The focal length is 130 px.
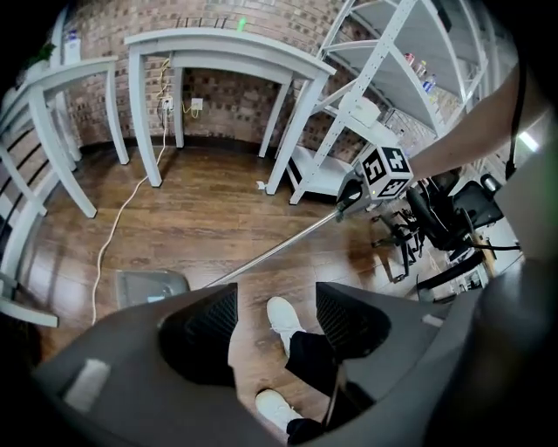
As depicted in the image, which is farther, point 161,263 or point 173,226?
point 173,226

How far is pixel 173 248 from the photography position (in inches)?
18.88

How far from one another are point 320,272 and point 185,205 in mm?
807

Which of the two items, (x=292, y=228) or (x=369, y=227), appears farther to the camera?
(x=369, y=227)

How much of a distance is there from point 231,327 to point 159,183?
0.918m

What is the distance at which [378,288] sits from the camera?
71.7 cm

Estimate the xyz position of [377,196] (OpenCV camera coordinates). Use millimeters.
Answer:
(178, -44, 207)

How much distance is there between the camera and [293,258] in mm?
656

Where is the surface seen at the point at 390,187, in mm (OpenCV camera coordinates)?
(191, -58, 185)

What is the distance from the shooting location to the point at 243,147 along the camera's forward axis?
1.070 m

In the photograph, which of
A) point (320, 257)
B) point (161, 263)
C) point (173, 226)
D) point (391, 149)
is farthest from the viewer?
point (320, 257)

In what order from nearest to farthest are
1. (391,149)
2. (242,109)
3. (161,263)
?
(391,149) < (161,263) < (242,109)

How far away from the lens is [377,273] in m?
0.788

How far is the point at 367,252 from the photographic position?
875 mm

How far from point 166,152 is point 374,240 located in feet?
6.215

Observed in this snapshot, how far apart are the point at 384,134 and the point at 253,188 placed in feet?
3.133

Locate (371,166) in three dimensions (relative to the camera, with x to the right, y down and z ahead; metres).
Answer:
(0.167, -0.099, 0.201)

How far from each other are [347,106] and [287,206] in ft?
2.083

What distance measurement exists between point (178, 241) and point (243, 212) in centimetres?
36.0

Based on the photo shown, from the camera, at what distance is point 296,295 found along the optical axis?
552mm

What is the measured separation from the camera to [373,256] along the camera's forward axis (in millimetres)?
880

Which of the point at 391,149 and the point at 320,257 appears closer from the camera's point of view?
the point at 391,149

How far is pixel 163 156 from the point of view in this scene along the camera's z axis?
757 mm
